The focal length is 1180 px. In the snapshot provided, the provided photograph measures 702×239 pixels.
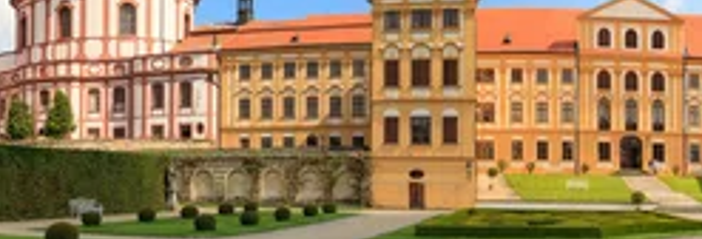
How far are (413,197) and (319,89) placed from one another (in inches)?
596

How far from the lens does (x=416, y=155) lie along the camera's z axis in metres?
56.9

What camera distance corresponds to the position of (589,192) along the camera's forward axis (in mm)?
61018

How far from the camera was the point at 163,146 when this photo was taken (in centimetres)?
7138

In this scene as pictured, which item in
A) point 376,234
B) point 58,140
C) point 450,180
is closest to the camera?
point 376,234

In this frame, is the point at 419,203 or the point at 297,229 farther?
the point at 419,203

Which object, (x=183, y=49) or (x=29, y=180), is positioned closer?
(x=29, y=180)

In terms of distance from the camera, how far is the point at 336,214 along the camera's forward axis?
161 feet

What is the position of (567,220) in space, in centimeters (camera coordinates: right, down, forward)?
(632, 295, 3440)

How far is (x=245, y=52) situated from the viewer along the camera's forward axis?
71.7 metres

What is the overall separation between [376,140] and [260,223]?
17.5m

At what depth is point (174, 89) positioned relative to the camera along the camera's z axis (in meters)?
78.7

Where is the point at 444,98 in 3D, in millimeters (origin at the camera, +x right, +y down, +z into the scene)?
(4489, -1019, 56213)

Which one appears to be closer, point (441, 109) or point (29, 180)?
point (29, 180)

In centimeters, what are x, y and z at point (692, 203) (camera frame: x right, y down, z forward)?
(1687, 415, 5790)

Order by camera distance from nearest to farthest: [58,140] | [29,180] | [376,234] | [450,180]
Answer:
[376,234] < [29,180] < [450,180] < [58,140]

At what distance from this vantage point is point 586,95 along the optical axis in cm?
7201

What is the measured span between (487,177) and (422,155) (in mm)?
10844

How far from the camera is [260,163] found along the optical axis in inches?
2441

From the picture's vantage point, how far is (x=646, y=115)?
7258cm

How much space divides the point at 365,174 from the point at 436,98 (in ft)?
19.4

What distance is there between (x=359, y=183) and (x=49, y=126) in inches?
1054

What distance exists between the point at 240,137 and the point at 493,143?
15460 mm
